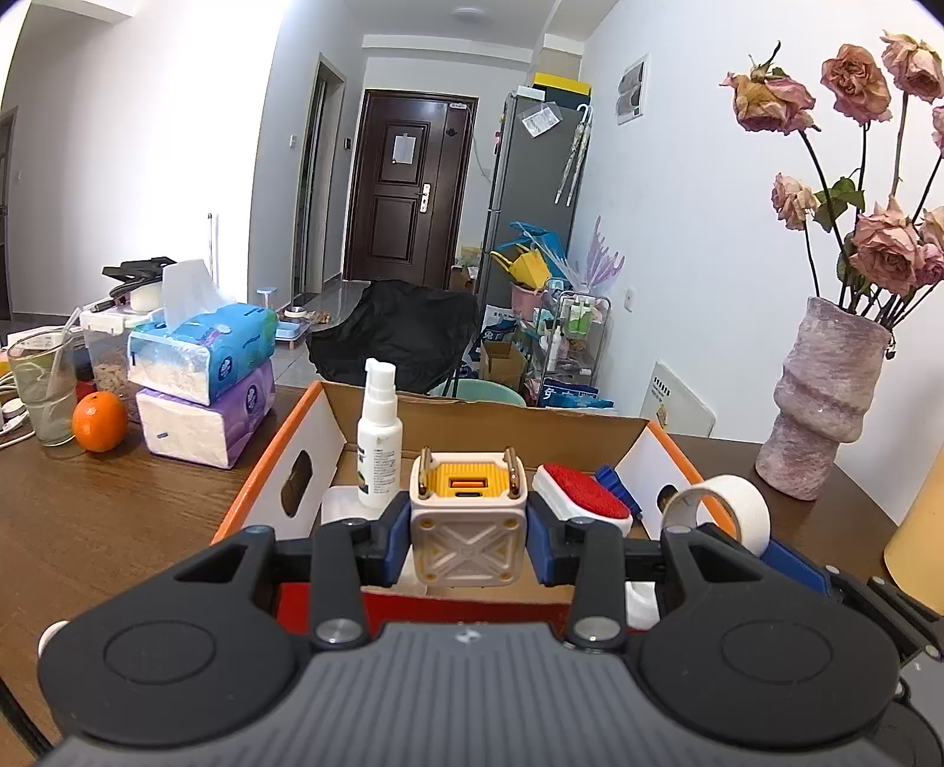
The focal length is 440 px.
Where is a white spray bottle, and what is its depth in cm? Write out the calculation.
Location: (379, 442)
Opposite edges: (357, 438), (402, 438)
Size in pixels = 402 - 357 = 45 px
Real size ≈ 2.8 cm
Distance = focal length · real size / size in pixels = 440 · 2.8 / 45 = 27.4 cm
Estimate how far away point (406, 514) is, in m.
0.121
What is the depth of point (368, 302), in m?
1.677
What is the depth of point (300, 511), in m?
0.297
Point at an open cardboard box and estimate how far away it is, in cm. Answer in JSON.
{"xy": [307, 436], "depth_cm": 34.0}
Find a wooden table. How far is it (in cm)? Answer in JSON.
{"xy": [118, 519], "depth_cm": 26.4}
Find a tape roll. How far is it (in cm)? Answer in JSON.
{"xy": [729, 510], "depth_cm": 14.6}
